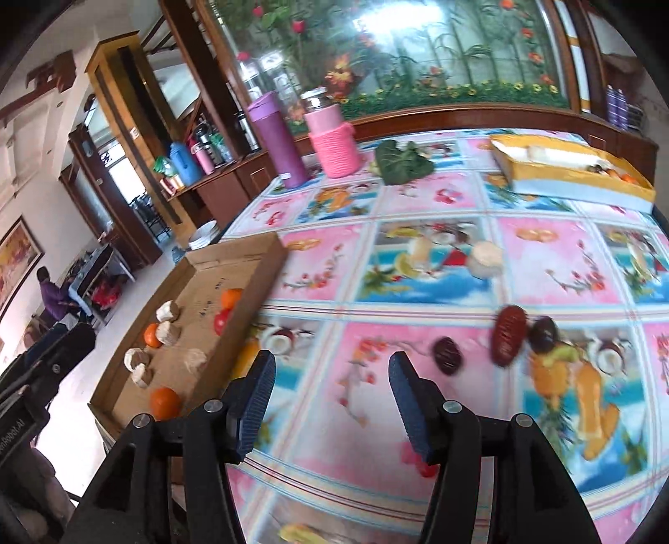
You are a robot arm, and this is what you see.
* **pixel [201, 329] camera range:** 0.28 m
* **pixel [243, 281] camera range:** 0.32 m
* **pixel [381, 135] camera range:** 1.11 m
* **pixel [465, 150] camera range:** 0.40 m
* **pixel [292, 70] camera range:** 1.01 m
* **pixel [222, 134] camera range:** 1.34 m
